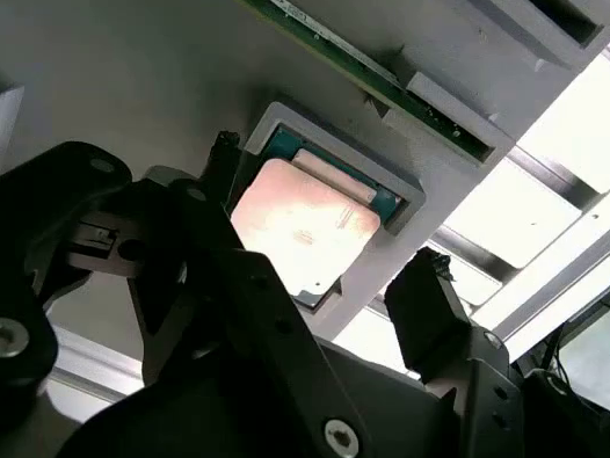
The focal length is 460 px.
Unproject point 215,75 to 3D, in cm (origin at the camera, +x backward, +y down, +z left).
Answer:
(-16.9, -5.6, 3.3)

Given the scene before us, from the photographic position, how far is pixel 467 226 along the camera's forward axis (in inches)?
8.34

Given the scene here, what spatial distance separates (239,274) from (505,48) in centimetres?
13.2

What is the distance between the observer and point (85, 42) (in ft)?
0.536

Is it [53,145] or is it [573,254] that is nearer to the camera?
[53,145]

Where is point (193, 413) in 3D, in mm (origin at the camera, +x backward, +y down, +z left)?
(-63, 26, 16)

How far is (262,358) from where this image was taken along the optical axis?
7.1cm

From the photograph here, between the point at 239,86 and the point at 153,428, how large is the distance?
0.137 m

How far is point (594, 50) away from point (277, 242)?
112 mm

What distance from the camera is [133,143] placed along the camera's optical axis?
18.2 centimetres

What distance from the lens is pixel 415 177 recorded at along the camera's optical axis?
174mm

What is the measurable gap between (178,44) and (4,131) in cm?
7.7

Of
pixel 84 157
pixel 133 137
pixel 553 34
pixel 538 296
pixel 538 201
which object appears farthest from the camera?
pixel 538 296

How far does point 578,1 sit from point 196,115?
0.129 metres

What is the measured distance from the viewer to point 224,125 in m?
0.178

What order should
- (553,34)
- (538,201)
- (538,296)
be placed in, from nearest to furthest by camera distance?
(553,34) → (538,201) → (538,296)

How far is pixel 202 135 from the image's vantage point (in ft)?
0.591

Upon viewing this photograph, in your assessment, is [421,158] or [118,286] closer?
[421,158]

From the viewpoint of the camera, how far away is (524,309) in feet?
0.773

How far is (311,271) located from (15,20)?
0.447 ft

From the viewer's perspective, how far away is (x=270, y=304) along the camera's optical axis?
3.18 inches

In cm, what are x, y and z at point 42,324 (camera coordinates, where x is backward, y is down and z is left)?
(-6.2, 1.3, 3.6)

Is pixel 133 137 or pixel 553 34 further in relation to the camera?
pixel 133 137
